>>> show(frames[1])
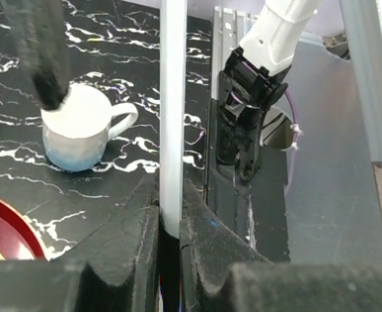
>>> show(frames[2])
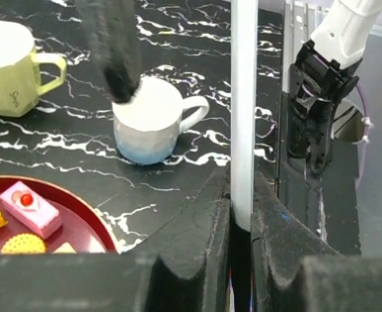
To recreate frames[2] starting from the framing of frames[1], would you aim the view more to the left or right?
left

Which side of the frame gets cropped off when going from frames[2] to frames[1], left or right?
left

